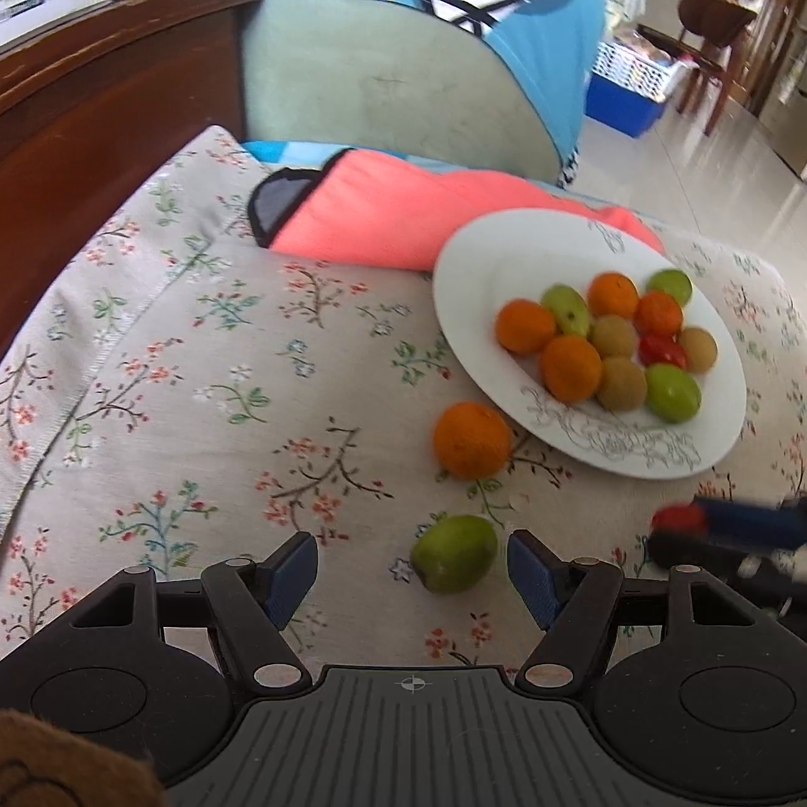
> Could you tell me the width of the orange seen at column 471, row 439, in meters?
0.034 m
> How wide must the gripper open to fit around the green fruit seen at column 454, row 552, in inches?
1.3 in
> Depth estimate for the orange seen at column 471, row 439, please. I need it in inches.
7.2 in
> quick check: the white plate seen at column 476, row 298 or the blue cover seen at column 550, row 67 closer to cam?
the white plate
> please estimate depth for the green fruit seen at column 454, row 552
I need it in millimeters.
165 mm
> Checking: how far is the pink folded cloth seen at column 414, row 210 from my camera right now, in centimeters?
27.3 cm
